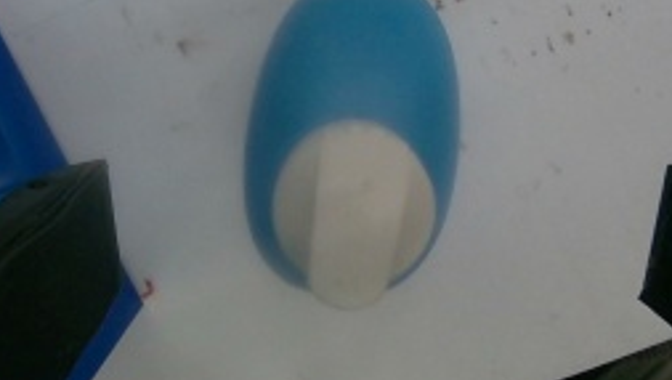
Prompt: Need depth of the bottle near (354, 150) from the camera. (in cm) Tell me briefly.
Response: The camera sees the bottle near (354, 150) at a depth of 11.9 cm.

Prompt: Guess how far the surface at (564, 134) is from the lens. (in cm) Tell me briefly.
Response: The surface at (564, 134) sits 30.3 cm from the camera.

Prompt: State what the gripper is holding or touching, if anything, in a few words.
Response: Nothing

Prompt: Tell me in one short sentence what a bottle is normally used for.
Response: A bottle is normally used for storing and pouring liquids.

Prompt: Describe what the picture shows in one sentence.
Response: A rounded blue object with an off-white cap sits on a white, speckled surface, with dark gripper parts at the left and right edges and some blue material at the left.

